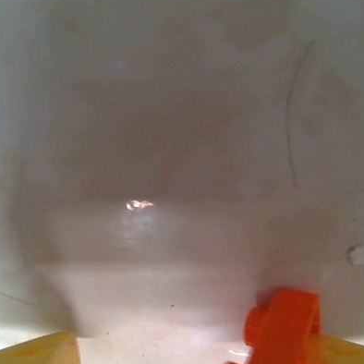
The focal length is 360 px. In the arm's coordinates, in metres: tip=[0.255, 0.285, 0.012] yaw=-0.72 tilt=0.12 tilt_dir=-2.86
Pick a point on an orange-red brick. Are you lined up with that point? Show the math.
Orange-red brick: at (271, 358)
Going straight down, the gripper lands at: (186, 337)
Error right in the picture ≈ 0.018 m
Error up in the picture ≈ 0.017 m (measured in the arm's xy plane; from this camera angle, the point appears below the landing spot)
Picture right, in the arm's axes = (cos(yaw), sin(yaw)) = (cos(-0.72), sin(-0.72)) = (0.752, -0.659)
Picture up, in the arm's axes = (-sin(yaw), cos(yaw)) = (0.659, 0.752)
Move = error right × picture right + error up × picture up = 0.018 × (0.752, -0.659) + 0.017 × (0.659, 0.752) = (0.025, 0.001) m
Target = tip + move = (0.255, 0.285) + (0.025, 0.001) = (0.280, 0.286) m
Length of the move = √(0.025² + 0.001²) = 0.025 m
Lined up (within 0.02 m)? 0.025 ≥ 0.02, so no
